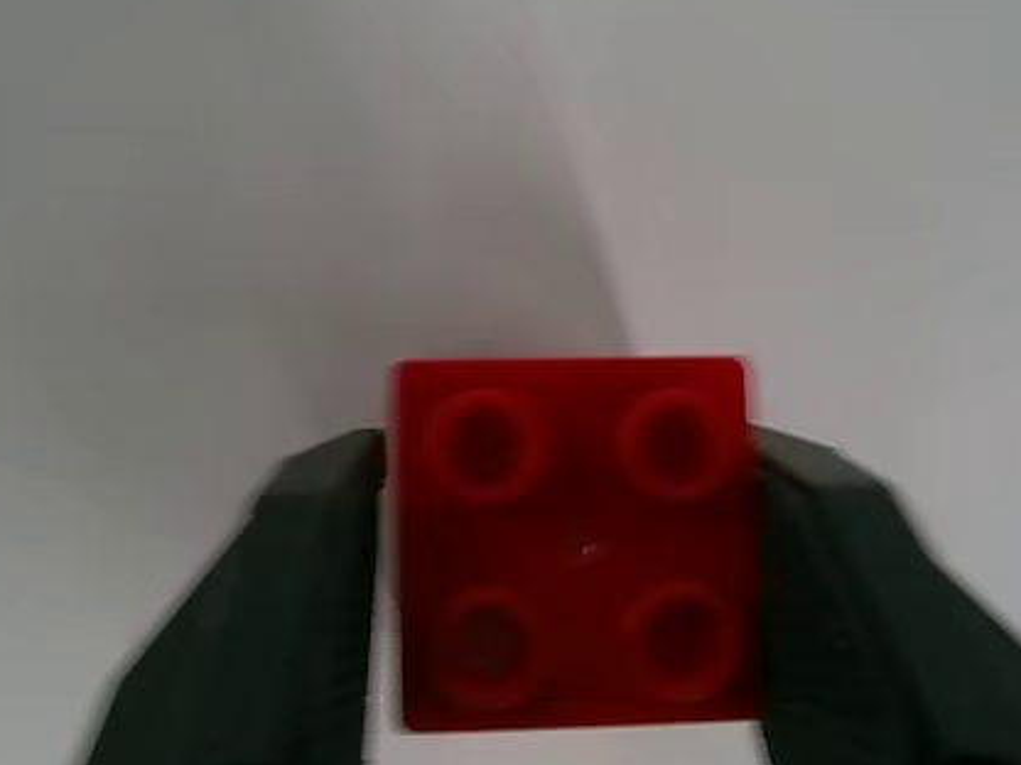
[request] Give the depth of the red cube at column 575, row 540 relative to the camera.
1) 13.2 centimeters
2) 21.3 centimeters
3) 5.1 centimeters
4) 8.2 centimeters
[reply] 4)
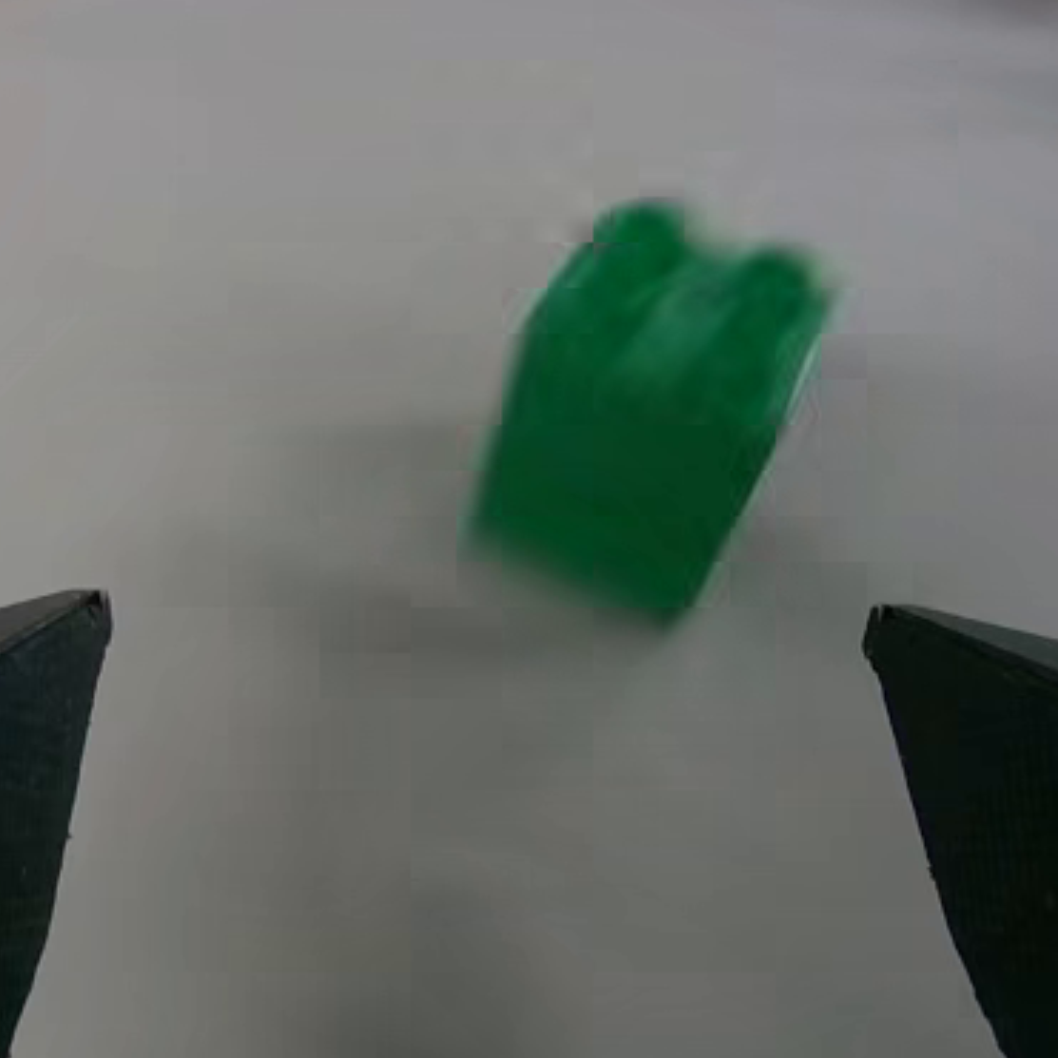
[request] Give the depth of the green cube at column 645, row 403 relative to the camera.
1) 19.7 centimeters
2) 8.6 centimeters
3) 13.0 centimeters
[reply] 3)
